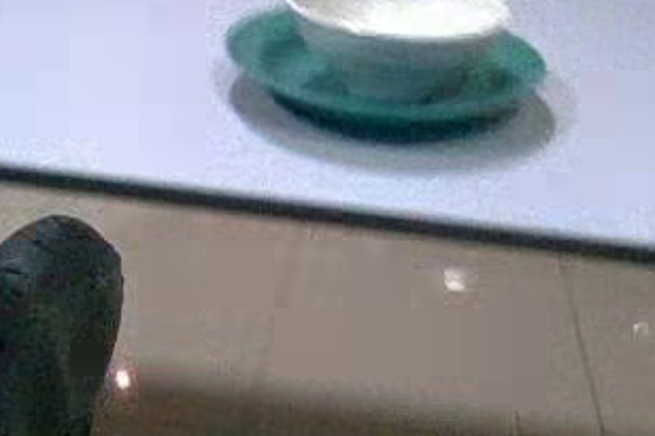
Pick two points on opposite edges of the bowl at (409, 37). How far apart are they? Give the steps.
Physical size ≈ 12.4 cm
Edge pixels: (303, 37), (496, 37)
Size in pixels = 496 - 303 = 193 px
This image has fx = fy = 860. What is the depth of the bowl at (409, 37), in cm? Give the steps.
Distance from the camera = focal length · physical size / size in pixels = 860 · 12.4 / 193 = 55.3 cm
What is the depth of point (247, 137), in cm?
52.6
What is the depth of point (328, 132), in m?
0.537
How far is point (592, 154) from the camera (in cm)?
53.2
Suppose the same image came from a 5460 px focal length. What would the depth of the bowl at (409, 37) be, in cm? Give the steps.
Distance from the camera = focal length · physical size / size in pixels = 5460 · 12.4 / 193 = 350.8 cm
